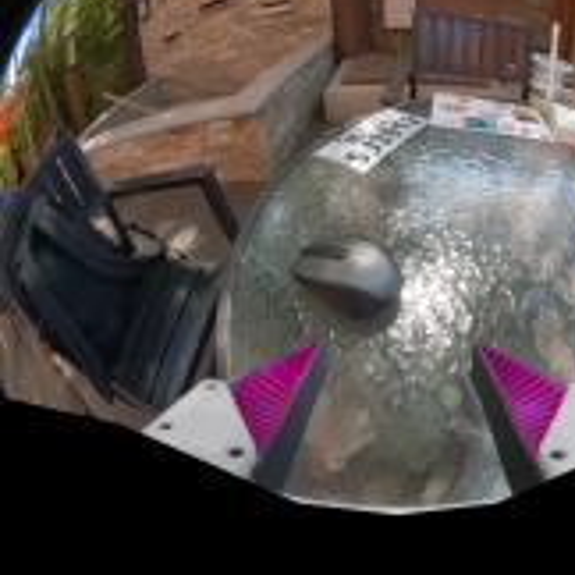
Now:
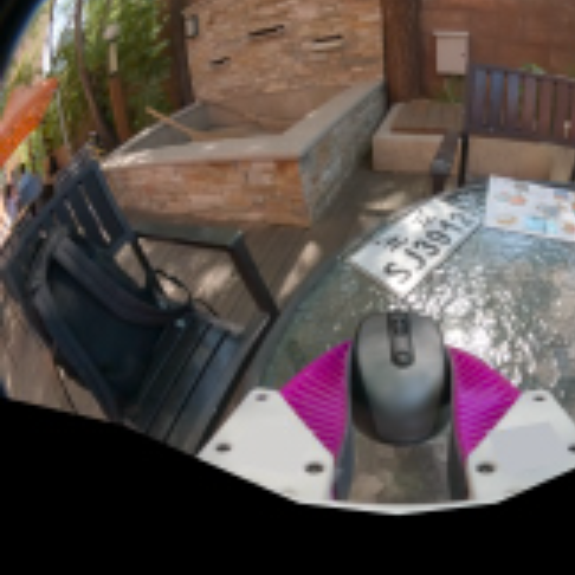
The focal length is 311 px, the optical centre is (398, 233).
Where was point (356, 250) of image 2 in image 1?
[321, 146]
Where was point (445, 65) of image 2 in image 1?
[393, 21]
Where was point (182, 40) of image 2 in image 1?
[135, 23]
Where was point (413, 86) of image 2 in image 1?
[362, 42]
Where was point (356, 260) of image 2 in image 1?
[321, 153]
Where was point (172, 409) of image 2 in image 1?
[154, 357]
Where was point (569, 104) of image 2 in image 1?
[513, 45]
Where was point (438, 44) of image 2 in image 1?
[386, 1]
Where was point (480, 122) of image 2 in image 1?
[427, 63]
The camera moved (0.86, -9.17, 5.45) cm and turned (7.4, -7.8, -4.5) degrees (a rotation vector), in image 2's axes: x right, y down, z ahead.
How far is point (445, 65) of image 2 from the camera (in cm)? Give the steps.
In image 1: (393, 21)
Lens distortion: too large to triangulate
Depth ≈ 276.0 cm
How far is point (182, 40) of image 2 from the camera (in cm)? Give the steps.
In image 1: (135, 23)
Lens distortion: too large to triangulate
Depth ≈ 266.2 cm
